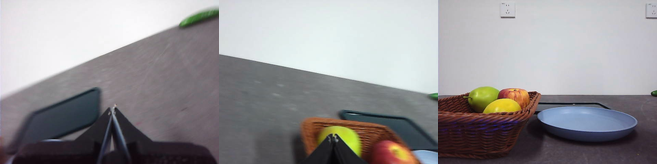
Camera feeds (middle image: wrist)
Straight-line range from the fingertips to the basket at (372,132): 0.27 m.
